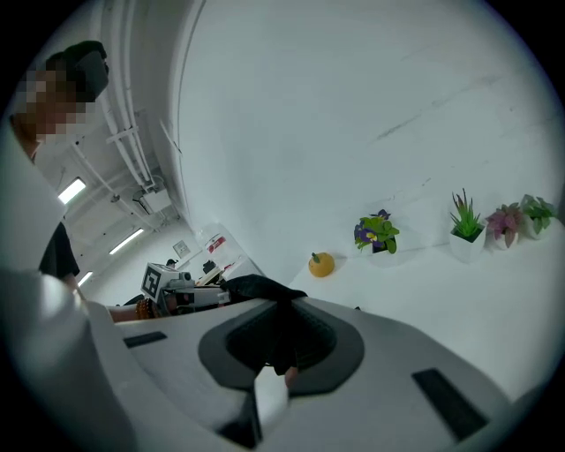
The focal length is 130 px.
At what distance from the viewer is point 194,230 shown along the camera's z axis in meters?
3.439

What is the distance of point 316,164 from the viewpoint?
36.0 centimetres

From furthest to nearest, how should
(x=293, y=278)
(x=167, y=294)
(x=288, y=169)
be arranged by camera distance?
(x=293, y=278) > (x=288, y=169) > (x=167, y=294)

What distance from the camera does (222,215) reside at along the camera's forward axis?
1.174 m

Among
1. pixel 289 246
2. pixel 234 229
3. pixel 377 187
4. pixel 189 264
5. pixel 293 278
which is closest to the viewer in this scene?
pixel 377 187

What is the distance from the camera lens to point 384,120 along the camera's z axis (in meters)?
0.192

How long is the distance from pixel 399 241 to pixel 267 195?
525mm

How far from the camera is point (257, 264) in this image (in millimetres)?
1252

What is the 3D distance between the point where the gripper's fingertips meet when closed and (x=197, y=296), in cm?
18.8

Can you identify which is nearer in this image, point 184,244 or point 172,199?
point 172,199

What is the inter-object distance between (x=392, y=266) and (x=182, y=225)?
566.0 centimetres

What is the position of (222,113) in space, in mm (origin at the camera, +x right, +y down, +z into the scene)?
(-279, -527, 462)

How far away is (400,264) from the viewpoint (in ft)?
0.926

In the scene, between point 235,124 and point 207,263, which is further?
point 207,263

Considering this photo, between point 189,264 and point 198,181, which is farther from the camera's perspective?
point 189,264

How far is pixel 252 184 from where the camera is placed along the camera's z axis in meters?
0.611

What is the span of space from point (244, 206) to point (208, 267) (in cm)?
439.3

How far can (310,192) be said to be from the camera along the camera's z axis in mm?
427

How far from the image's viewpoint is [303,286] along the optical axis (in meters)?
0.493

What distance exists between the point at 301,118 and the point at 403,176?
298 millimetres

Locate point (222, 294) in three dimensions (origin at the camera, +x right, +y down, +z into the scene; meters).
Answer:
(-0.113, 0.121, 0.216)

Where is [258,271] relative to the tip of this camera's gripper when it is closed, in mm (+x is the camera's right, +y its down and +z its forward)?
(-251, 382, 1181)

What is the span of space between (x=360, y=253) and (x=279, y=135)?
48.1 cm

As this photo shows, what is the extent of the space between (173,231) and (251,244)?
4750 mm

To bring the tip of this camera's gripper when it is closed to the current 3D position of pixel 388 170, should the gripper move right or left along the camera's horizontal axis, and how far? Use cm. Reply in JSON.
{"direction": "right", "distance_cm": 25.0}

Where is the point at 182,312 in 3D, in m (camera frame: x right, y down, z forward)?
(-0.198, 0.163, 0.195)

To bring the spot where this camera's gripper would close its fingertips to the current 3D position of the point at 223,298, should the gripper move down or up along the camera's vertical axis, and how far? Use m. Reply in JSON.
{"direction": "down", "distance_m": 0.077}
